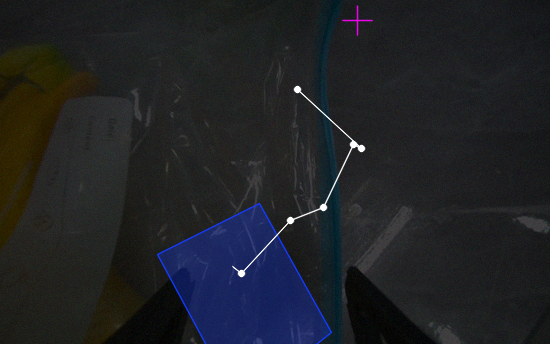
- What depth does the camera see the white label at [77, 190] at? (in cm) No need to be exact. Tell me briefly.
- 11 cm, roughly.
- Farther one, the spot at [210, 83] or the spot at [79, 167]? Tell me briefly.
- It would be the spot at [210, 83].
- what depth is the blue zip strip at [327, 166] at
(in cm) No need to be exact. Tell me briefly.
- Maybe 14 cm.
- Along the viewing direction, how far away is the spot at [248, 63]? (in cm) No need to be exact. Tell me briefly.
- The depth is 16 cm.
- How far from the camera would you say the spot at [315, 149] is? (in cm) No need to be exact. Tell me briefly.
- About 14 cm from the camera.
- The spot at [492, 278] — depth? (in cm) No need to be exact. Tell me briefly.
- I'd say 13 cm.
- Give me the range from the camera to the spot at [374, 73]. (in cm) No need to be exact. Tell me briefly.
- Roughly 15 cm.
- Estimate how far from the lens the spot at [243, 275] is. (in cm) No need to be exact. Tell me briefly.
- It's roughly 13 cm from the lens.
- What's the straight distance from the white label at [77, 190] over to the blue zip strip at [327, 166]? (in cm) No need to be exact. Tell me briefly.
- Close to 15 cm.
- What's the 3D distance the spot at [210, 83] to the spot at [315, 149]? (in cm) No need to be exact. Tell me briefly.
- roughly 10 cm
